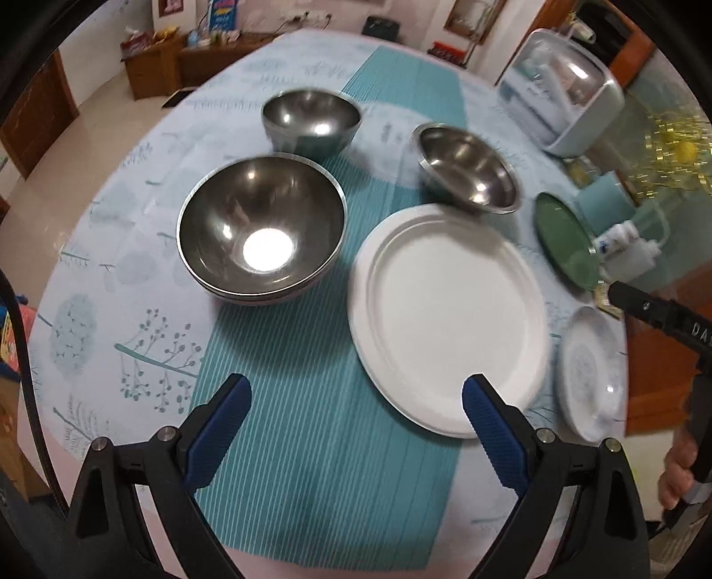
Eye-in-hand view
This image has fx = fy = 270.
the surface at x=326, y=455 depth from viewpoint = 0.187 meters.
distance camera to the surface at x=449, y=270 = 0.267 meters.
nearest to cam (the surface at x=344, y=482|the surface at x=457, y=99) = The surface at x=344, y=482.
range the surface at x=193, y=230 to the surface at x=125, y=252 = 0.122 meters.
